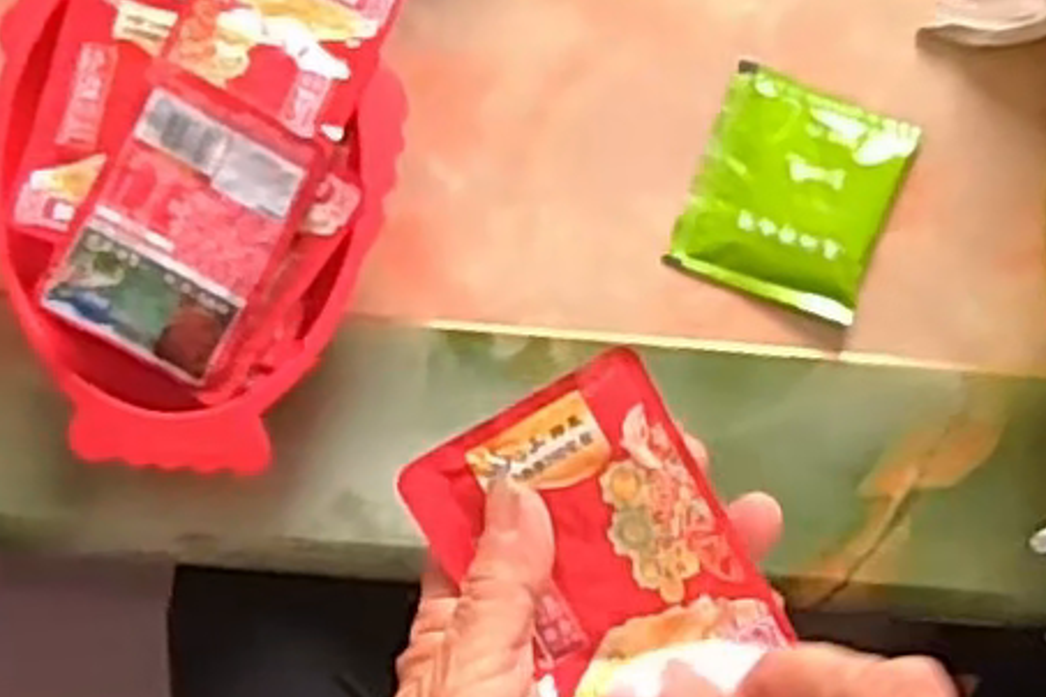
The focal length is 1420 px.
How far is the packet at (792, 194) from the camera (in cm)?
56.5
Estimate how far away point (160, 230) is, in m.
0.504
